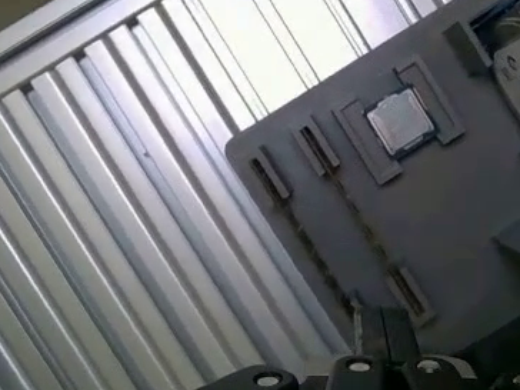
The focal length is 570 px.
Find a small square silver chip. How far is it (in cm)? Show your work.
Position in the image: (402, 123)
Endpoints: (387, 98), (415, 146)
Span in the image = sqrt((415 - 387)**2 + (146 - 98)**2) = 56 px
True span ~ 3.5 cm
Distance from the camera = focal length * true span / span in the image = 570 * 3.5 / 56 = 35.6 cm
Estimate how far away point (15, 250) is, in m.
0.361
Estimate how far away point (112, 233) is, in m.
0.363
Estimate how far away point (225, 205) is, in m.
0.365
